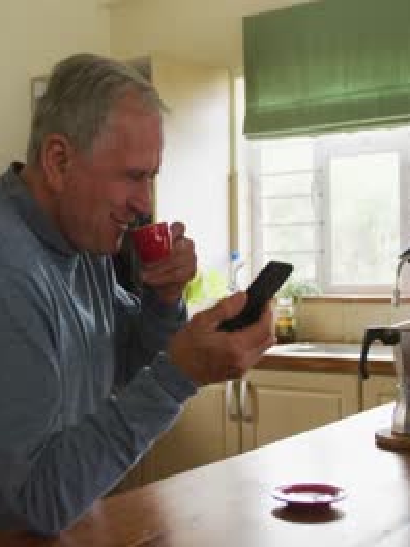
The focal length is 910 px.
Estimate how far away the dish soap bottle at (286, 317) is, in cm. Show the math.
Edge pixels: (284, 297), (286, 343)
Real size ~ 18.8 cm
Size in the image = sqrt((286 - 284)**2 + (343 - 297)**2) = 46 px
Depth = focal length * real size / size in the image = 910 * 18.8 / 46 = 371.9 cm
